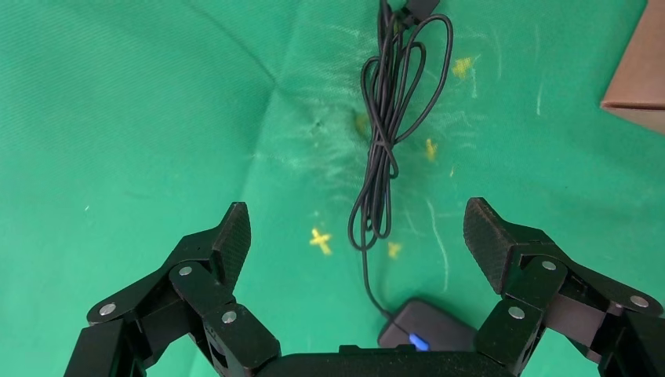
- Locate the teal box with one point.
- not in this picture
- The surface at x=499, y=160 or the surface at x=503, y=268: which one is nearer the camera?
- the surface at x=503, y=268
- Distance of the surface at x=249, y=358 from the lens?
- 7.0 cm
